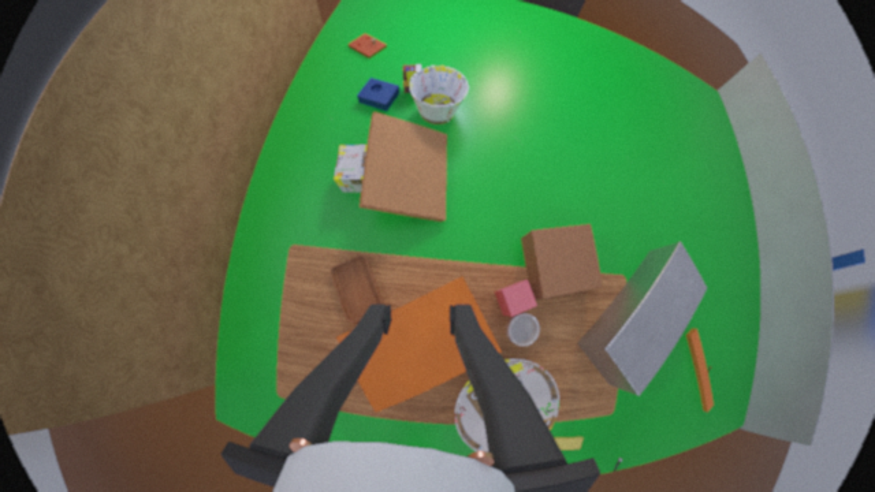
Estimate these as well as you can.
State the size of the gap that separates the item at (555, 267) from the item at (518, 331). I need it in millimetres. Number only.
26
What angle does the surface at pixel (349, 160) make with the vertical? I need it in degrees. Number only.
90
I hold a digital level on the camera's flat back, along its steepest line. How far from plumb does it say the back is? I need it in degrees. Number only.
78
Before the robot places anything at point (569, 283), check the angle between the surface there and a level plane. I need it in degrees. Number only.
0
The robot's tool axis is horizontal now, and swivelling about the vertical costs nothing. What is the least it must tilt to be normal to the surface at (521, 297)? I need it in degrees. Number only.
90
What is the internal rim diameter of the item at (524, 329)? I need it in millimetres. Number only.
44
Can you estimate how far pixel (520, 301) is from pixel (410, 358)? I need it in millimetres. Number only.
172
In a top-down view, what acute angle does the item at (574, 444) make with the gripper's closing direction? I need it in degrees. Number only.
12
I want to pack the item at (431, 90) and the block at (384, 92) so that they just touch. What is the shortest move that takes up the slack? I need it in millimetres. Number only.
47
